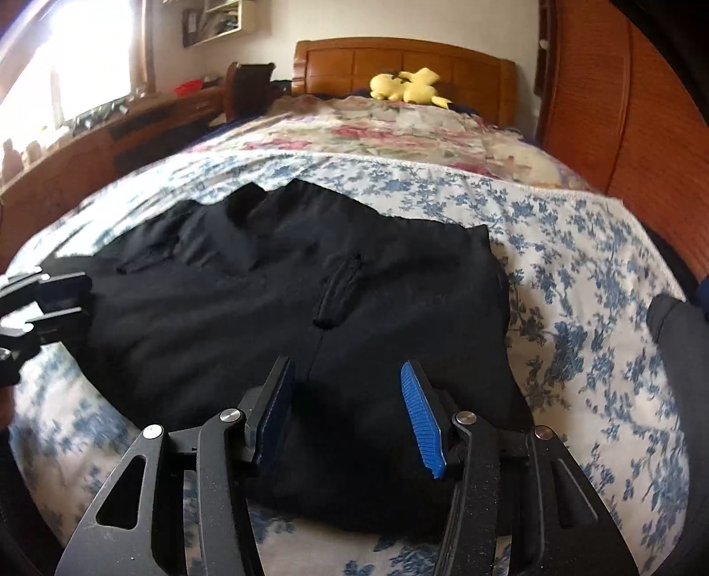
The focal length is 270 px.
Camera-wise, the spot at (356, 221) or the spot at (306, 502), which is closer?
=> The spot at (306, 502).
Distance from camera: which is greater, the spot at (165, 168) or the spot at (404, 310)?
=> The spot at (165, 168).
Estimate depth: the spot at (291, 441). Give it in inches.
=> 4.6 inches.
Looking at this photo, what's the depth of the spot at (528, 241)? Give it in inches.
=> 12.2 inches.
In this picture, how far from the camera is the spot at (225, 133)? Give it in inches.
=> 35.1 inches.
